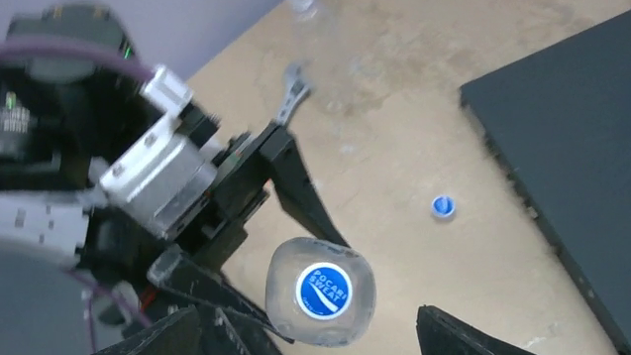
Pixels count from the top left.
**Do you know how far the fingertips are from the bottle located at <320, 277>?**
around 7.4 cm

